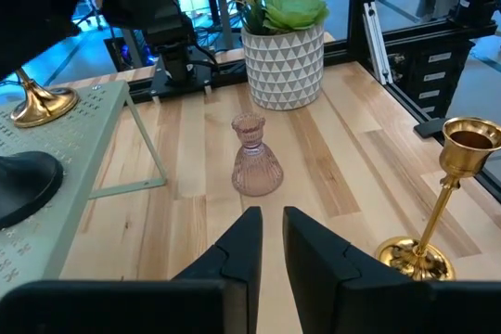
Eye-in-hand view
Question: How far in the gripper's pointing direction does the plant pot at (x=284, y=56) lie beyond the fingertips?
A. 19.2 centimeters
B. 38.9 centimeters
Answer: B.

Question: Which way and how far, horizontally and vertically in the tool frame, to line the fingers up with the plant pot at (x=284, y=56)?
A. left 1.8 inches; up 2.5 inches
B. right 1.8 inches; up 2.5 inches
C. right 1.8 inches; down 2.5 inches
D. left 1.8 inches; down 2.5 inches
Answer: B.

